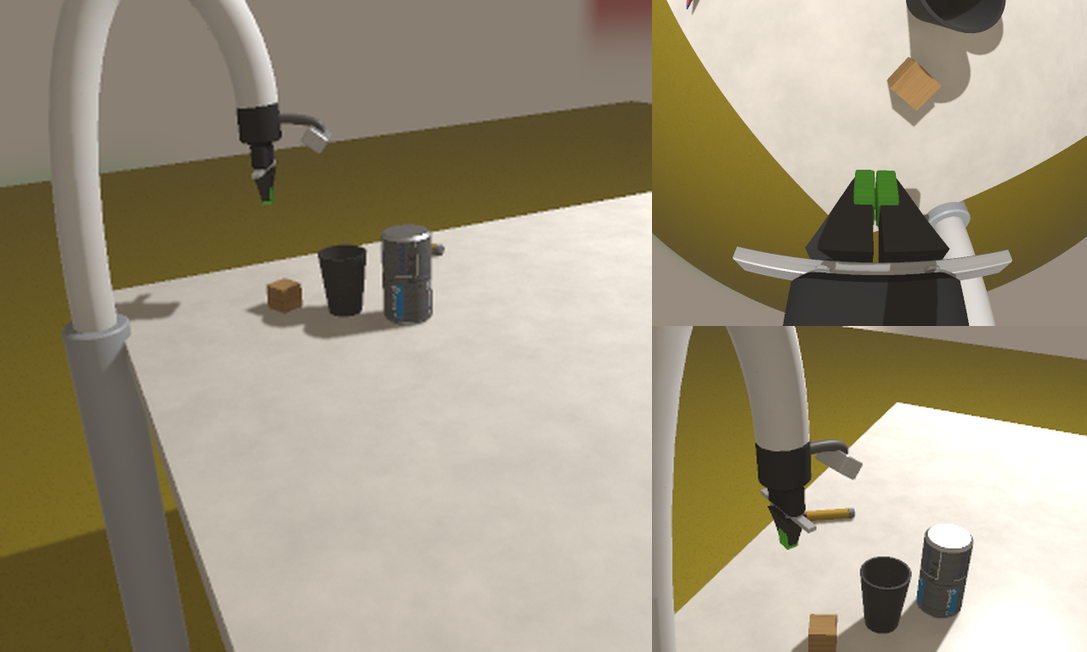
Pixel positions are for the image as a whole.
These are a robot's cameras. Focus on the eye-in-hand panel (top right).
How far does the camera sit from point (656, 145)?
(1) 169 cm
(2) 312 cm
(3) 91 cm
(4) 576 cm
(3)
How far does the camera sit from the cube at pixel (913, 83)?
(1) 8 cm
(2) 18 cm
(2)
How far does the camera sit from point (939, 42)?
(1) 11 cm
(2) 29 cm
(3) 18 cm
(3)
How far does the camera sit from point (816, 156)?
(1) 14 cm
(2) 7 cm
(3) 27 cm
(3)
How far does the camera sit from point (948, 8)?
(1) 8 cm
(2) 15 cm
(2)
